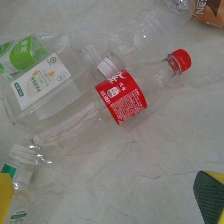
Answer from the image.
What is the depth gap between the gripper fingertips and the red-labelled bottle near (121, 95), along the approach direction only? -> about 13.9 centimeters
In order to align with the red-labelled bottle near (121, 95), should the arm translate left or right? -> right
